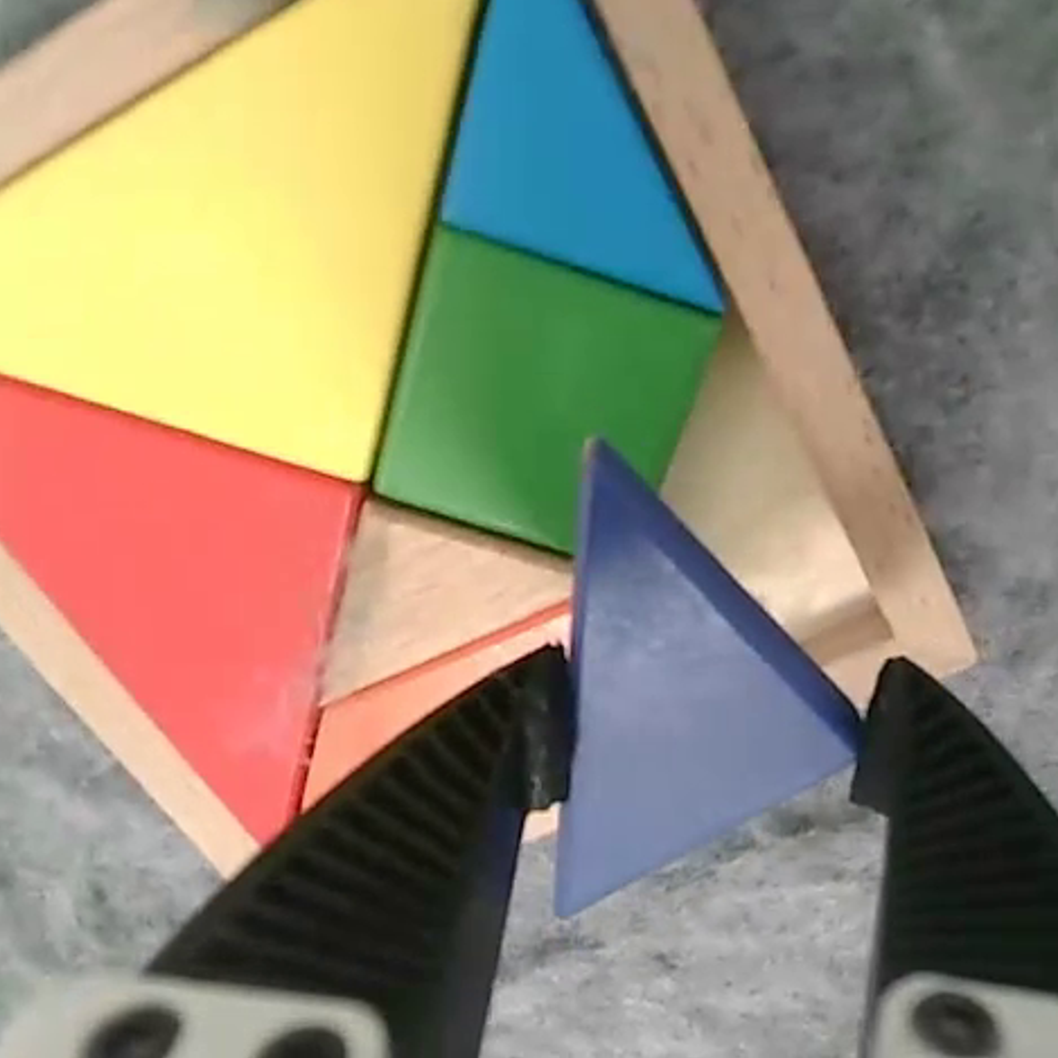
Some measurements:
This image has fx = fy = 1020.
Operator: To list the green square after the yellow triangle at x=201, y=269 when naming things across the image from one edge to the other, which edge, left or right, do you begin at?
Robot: left
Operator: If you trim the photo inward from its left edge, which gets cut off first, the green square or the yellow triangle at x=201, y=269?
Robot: the yellow triangle
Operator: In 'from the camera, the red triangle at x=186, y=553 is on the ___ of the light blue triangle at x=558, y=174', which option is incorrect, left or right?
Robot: right
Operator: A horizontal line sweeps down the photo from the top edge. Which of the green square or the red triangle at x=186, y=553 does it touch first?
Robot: the green square
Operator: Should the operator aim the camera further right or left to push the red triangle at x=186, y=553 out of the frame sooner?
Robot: right
